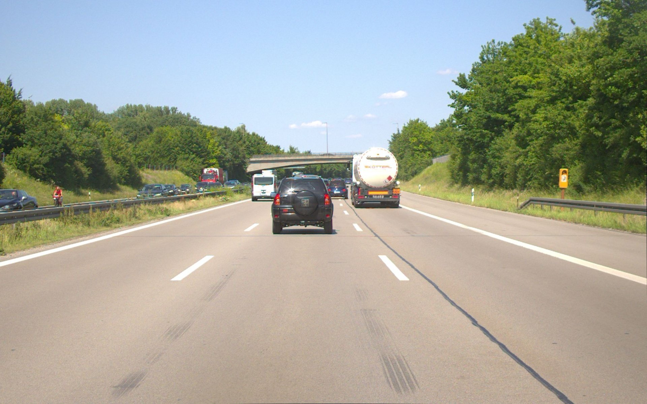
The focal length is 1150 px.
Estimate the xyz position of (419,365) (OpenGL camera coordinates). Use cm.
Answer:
(82, -139, -963)

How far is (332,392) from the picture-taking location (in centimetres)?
838

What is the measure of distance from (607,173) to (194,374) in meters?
51.4

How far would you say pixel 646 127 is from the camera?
169 feet

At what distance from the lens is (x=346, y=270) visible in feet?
64.2

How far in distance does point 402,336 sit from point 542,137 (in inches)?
2545

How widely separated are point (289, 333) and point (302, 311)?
194 cm

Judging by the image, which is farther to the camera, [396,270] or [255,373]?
[396,270]

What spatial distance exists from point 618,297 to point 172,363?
7.39 m

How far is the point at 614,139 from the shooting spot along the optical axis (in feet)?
193

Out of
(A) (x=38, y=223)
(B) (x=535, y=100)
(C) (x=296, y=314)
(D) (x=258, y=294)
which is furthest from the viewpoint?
(B) (x=535, y=100)

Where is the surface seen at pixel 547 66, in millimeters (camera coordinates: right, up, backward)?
(14444, 8345, -73818)

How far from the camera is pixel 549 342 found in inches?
438

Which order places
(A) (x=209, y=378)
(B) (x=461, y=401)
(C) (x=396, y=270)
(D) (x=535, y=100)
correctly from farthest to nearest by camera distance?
(D) (x=535, y=100), (C) (x=396, y=270), (A) (x=209, y=378), (B) (x=461, y=401)

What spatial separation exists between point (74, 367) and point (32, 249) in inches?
665

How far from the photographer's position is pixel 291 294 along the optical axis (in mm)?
15744

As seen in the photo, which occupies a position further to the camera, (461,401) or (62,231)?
(62,231)

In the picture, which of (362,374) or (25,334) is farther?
(25,334)

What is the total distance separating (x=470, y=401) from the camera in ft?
26.5

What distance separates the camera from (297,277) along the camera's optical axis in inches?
726

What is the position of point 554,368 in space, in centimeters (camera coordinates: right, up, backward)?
(194, -141, -962)

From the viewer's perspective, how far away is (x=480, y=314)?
44.2ft

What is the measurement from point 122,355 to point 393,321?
11.7 feet
